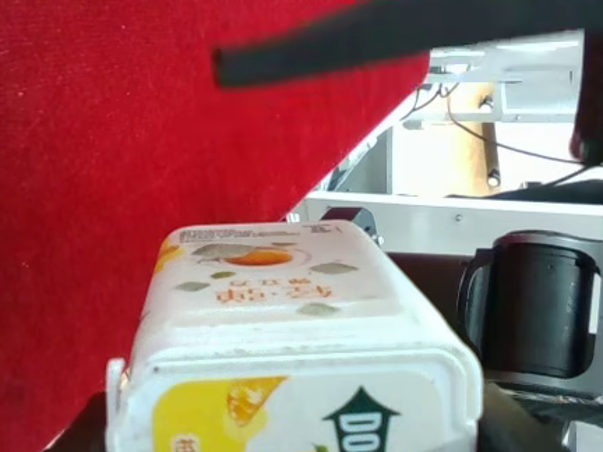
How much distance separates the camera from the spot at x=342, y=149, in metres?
About 0.690 metres.

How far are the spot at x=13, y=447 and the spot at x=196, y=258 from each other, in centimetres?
About 31.2 centimetres.

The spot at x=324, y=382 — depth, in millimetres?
About 98 millimetres.

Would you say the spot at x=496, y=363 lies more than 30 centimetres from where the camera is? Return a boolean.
True

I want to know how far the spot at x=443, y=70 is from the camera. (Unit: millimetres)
About 1219 millimetres.

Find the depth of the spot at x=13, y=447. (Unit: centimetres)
About 40.7 centimetres.

